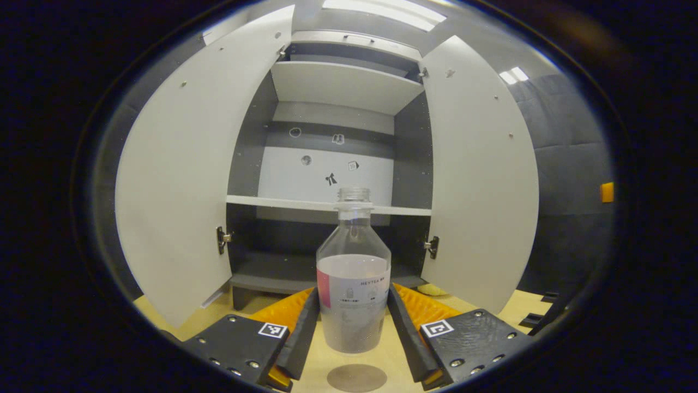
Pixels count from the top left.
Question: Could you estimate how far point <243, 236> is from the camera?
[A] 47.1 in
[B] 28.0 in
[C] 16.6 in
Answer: [C]

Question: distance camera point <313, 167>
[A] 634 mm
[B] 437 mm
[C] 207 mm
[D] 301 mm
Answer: [A]

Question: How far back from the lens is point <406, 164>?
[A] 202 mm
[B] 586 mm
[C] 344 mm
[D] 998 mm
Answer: [B]

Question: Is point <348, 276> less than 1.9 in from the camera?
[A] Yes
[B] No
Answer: [B]

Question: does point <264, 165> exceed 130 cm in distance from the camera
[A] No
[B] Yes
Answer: [A]

